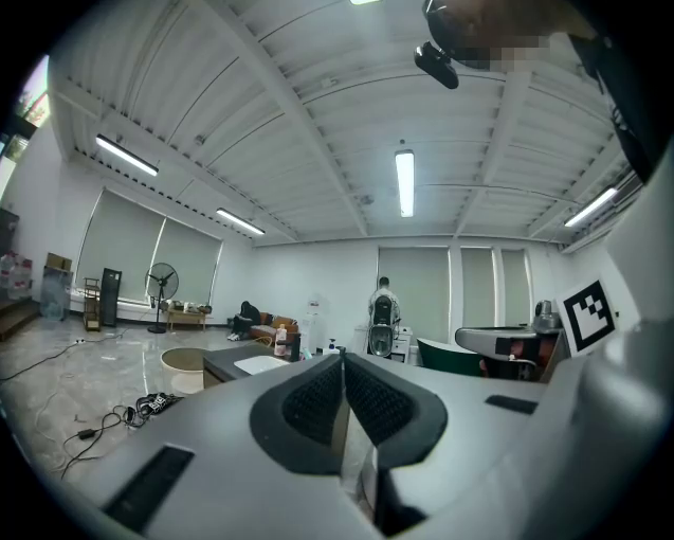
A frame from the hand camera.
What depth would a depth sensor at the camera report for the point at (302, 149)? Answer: ~1.65 metres.
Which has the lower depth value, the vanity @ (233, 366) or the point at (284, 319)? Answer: The vanity @ (233, 366).
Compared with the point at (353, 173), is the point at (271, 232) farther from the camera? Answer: Yes.
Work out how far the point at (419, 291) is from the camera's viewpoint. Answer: ~3.04 metres.
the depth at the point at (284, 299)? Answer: ~4.03 metres.
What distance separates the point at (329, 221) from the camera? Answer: ~3.37 metres.
